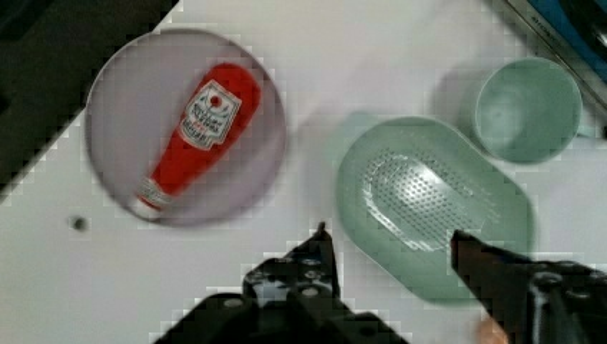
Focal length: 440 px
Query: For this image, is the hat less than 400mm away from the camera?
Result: I don't see the hat anywhere in the frame.
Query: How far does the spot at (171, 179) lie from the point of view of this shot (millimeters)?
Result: Around 548mm
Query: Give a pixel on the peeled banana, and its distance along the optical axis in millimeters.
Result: I can't find the peeled banana in this picture.
